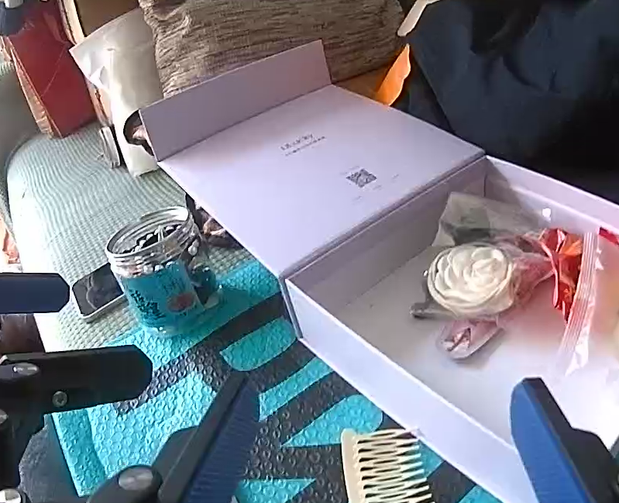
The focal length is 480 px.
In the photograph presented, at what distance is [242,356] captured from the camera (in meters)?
0.348

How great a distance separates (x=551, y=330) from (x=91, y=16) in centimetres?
66.5

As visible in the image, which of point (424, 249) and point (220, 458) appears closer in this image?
point (220, 458)

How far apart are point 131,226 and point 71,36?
0.544m

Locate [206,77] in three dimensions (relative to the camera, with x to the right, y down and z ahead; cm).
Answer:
(-11.9, -19.2, 49.8)

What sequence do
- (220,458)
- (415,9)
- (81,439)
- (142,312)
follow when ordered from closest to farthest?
(220,458), (81,439), (142,312), (415,9)

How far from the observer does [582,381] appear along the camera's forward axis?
26.4cm

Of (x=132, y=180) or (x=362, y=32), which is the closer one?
(x=362, y=32)

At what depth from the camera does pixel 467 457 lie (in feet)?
0.760

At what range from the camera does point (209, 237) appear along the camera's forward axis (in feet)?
1.565

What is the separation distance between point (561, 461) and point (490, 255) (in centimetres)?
27.1

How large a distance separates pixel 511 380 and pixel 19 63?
994mm

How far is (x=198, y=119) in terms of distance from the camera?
0.468 meters

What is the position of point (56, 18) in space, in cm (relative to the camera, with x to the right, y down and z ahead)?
(-51.9, -45.2, 76.7)

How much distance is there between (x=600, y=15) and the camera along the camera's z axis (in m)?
0.285

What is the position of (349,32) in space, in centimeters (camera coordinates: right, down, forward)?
(4.1, -26.7, 53.6)

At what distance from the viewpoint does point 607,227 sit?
1.062 ft

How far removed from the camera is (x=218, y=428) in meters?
0.096

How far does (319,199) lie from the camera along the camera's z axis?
37.2 centimetres

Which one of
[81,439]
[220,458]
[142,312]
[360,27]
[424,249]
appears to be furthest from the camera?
[360,27]

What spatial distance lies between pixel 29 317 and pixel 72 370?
0.654m

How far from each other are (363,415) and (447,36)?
0.331 m

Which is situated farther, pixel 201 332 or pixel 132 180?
pixel 132 180
